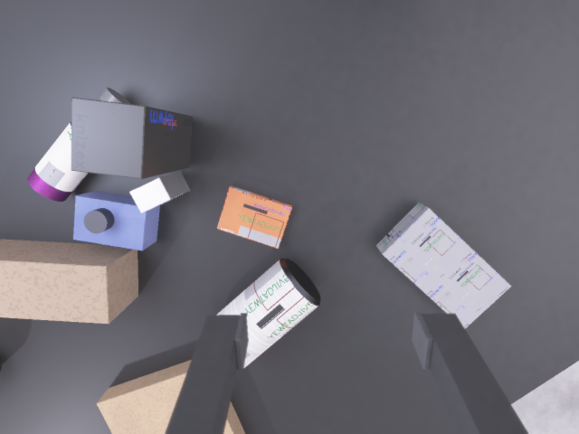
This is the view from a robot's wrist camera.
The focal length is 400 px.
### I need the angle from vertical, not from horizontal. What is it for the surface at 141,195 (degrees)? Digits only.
90

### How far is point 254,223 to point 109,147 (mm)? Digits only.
182

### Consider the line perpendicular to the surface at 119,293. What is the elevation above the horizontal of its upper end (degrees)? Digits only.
0

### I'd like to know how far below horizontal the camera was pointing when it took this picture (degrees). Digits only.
79

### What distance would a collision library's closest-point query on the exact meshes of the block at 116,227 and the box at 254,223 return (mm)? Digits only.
71

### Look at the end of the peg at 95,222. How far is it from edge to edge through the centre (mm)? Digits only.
24

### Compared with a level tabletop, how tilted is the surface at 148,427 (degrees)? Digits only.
0

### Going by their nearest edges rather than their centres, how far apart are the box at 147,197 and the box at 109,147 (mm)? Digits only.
6

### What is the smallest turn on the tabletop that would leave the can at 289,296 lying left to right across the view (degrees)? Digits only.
42

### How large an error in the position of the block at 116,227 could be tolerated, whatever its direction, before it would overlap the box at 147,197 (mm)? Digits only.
5

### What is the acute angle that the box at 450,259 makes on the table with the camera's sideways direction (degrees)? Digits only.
42

